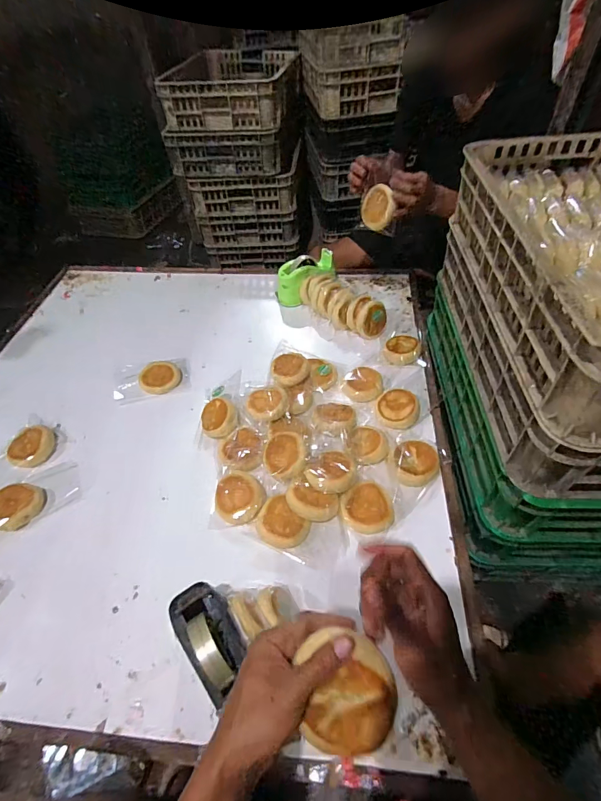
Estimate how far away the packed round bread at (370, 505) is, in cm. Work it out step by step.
Edges: (367, 480), (367, 535)
Physical span ≈ 10.2 cm
Apparent span = 535 - 480 = 55 px
Focal length ≈ 380 px
Distance = focal length * physical span / apparent span = 380 * 10.2 / 55 = 70.5 cm
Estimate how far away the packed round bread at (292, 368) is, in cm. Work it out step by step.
Edges: (270, 370), (310, 370)
Physical span ≈ 9.7 cm
Apparent span = 310 - 270 = 40 px
Distance = focal length * physical span / apparent span = 380 * 9.7 / 40 = 92.1 cm
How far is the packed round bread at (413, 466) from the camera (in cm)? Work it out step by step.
Edges: (392, 463), (439, 463)
Physical span ≈ 9.4 cm
Apparent span = 439 - 392 = 47 px
Distance = focal length * physical span / apparent span = 380 * 9.4 / 47 = 76.0 cm
